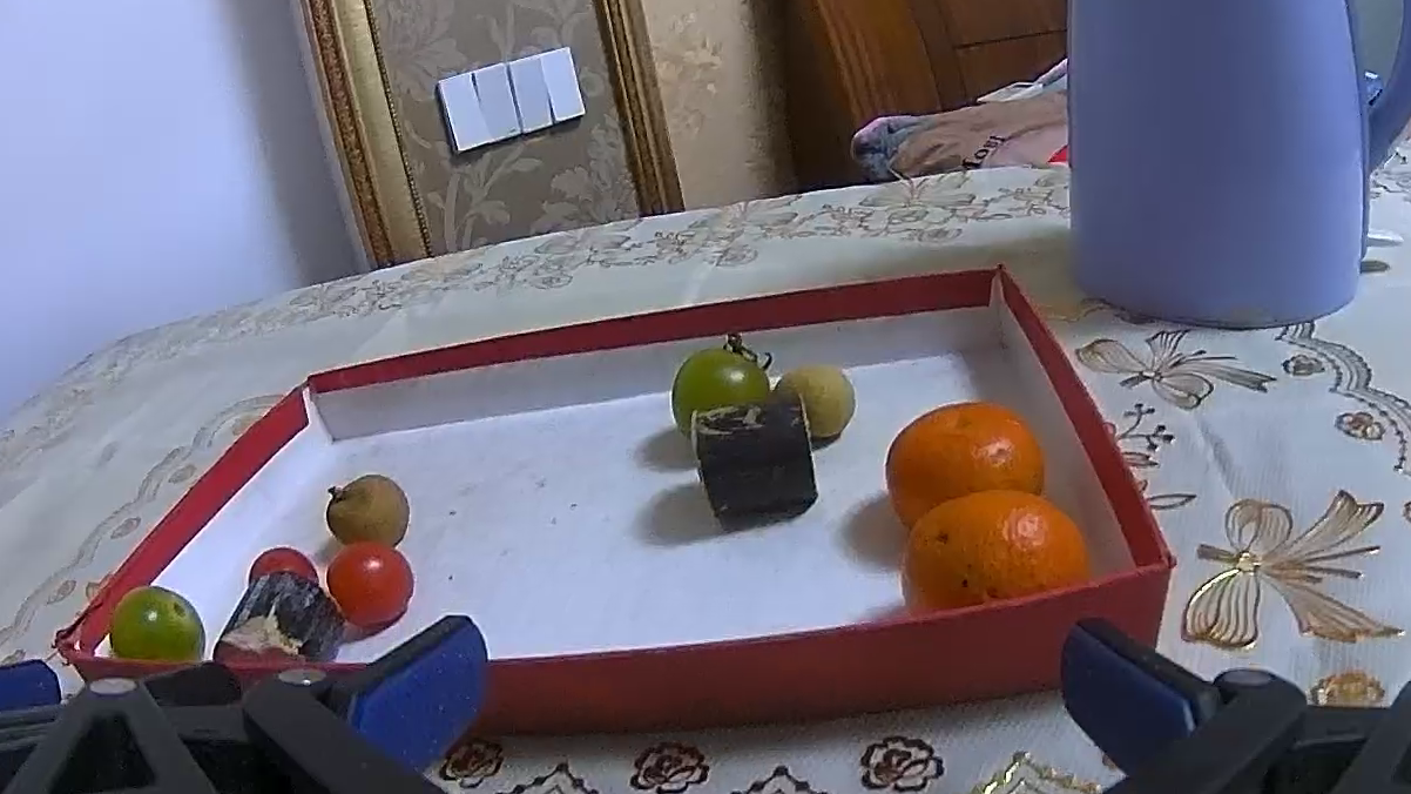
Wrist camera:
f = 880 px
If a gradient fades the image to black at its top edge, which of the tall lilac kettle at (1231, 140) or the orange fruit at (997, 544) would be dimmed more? The tall lilac kettle.
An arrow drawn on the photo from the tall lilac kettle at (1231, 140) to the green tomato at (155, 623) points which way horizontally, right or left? Left.
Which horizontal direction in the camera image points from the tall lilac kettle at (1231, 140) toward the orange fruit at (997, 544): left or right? Left.
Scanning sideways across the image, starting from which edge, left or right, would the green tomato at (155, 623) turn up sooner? Left.
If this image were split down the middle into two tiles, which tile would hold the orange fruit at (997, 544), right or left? Right.
